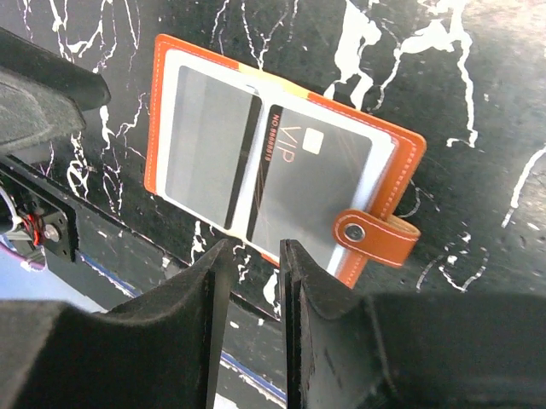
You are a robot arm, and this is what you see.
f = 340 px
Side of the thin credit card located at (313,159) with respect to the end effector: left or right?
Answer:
right
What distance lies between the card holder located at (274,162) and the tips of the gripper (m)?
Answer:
0.048
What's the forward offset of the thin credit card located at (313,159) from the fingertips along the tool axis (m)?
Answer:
0.039
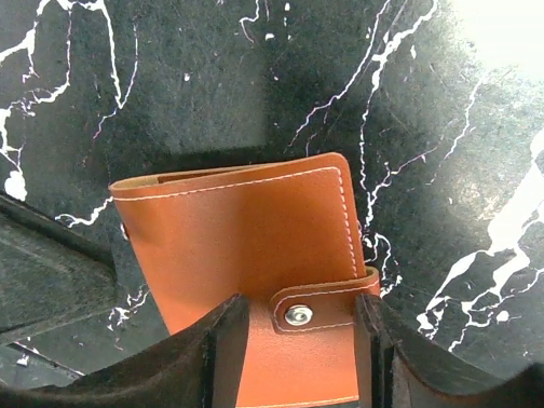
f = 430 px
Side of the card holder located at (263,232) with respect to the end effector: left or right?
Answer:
left
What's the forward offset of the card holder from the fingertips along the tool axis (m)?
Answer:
0.010
